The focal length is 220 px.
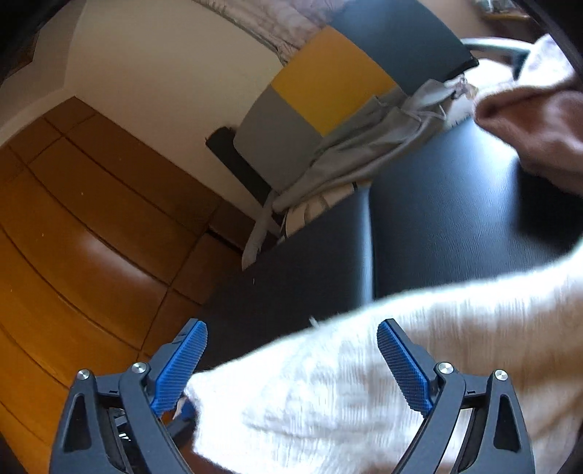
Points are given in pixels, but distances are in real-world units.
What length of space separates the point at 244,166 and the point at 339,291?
966mm

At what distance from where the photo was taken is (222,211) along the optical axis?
141.7cm

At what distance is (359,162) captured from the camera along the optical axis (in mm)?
610

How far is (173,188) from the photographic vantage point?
50.18 inches

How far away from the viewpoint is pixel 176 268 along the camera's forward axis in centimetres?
112.8

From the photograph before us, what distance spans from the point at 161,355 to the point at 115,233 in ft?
4.269

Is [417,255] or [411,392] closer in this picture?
[411,392]

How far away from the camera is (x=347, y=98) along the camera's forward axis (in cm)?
65.6

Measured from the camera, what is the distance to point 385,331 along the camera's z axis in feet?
0.341

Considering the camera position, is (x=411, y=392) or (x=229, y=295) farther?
(x=229, y=295)

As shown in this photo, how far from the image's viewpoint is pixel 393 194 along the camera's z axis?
1.014 ft

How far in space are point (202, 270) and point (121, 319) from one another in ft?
1.811

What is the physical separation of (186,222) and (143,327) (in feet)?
2.205

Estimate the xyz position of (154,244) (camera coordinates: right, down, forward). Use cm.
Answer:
(-76.7, -2.4, 109.9)

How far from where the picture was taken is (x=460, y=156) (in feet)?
0.731

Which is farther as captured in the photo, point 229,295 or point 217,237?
point 217,237

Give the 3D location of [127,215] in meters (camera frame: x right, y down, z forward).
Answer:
(-0.953, -0.193, 1.046)

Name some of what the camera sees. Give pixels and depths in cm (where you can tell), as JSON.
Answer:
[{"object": "white knitted garment", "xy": [364, 383]}, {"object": "black table", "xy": [456, 219], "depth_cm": 19.5}, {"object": "grey cloth", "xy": [364, 146], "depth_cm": 61.4}]
